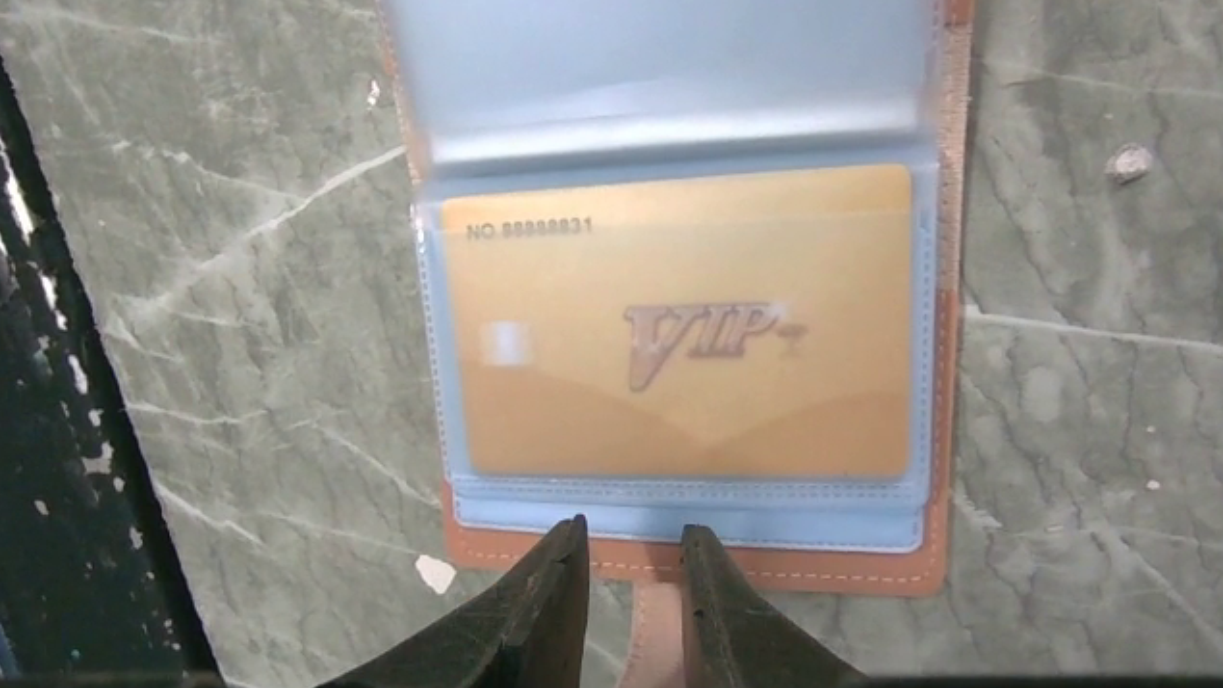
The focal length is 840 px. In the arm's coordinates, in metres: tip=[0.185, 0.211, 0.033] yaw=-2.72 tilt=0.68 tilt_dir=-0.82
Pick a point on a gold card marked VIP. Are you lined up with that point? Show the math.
Gold card marked VIP: at (684, 309)
Spot straight below the gripper: (655, 515)
Offset right in the image ~ 0.006 m
Offset up in the image ~ 0.040 m
Image right, in the arm's axes = (cos(yaw), sin(yaw)) = (cos(-2.72), sin(-2.72)) = (-0.912, -0.409)
Image up, in the arm's axes = (-sin(yaw), cos(yaw)) = (0.409, -0.912)
Move = offset right * image right + offset up * image up = 0.006 * (-0.912, -0.409) + 0.040 * (0.409, -0.912) = (0.011, -0.039) m
Target = tip + move = (0.185, 0.211) + (0.011, -0.039) = (0.196, 0.172) m
Distance to move = sqrt(0.011**2 + (-0.039)**2) = 0.041 m
Lined up (within 0.02 m)? 0.041 >= 0.02, so no
